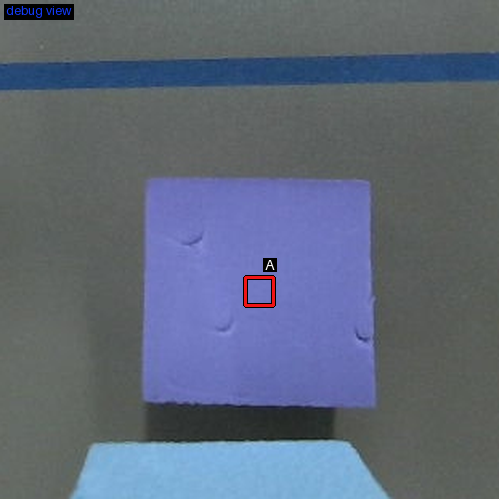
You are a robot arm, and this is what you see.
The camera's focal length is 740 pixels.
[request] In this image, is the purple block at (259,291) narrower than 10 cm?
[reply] yes
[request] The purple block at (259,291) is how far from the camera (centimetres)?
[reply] around 19.8 cm
